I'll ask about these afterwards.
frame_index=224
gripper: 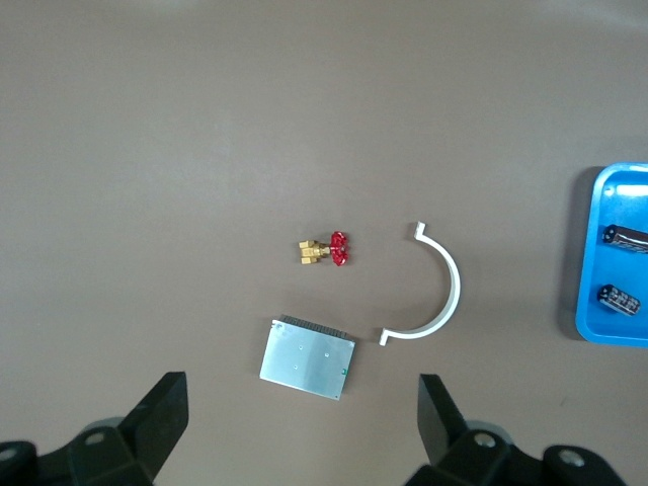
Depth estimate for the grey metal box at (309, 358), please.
60.5 cm
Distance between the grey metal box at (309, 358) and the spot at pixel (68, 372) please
43.4 cm
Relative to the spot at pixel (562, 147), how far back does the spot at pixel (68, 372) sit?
10.2 cm
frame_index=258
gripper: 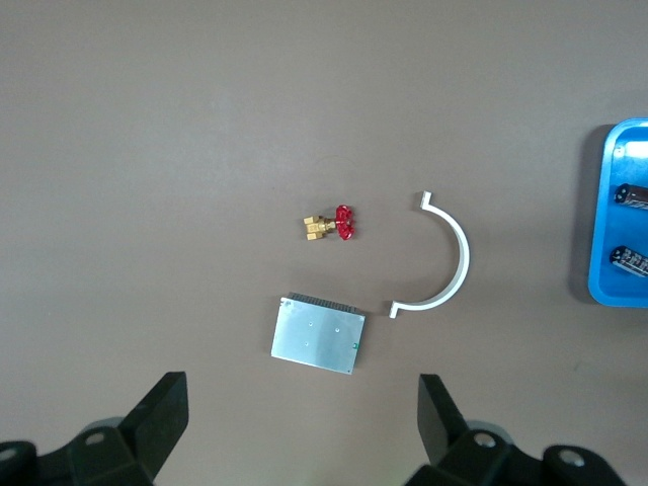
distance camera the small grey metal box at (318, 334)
60.4 cm
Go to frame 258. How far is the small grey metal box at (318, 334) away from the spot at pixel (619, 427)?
50.3 cm
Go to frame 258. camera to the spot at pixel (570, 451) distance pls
9.7 cm
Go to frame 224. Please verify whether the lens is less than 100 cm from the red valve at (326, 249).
yes
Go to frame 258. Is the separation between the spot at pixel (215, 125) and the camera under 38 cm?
no
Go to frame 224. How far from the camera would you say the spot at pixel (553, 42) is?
56.3 cm
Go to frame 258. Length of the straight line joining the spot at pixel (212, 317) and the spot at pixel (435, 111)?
48.0 cm
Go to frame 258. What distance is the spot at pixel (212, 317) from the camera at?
65.4 cm
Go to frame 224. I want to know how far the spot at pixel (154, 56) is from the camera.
61.1 cm
